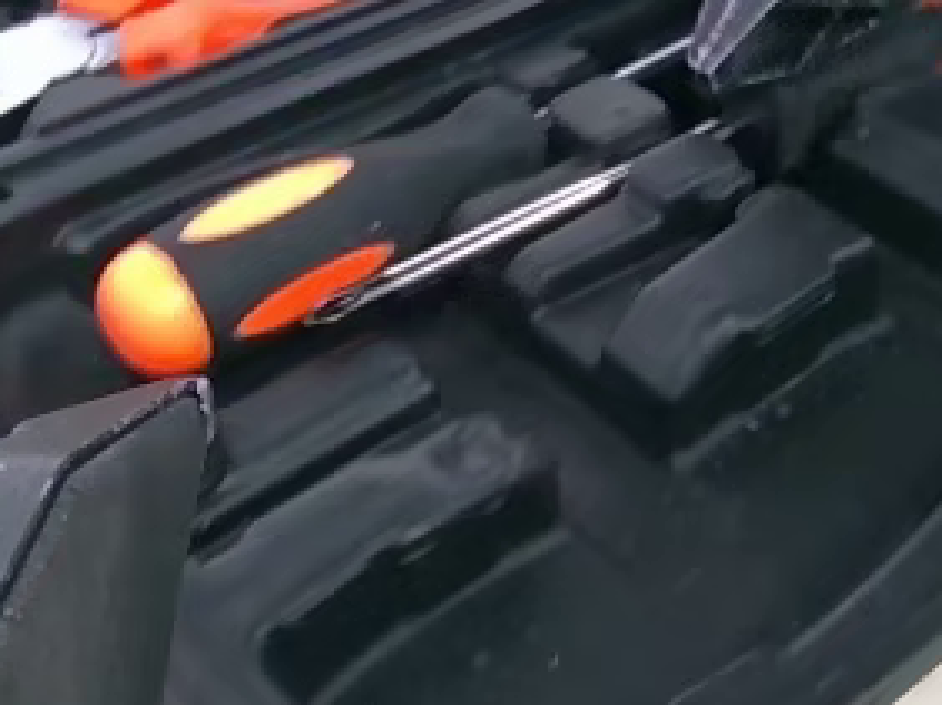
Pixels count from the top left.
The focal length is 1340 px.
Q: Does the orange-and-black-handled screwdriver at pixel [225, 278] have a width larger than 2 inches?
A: no
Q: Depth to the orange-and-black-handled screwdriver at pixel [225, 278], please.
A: Estimated at 7.9 inches.
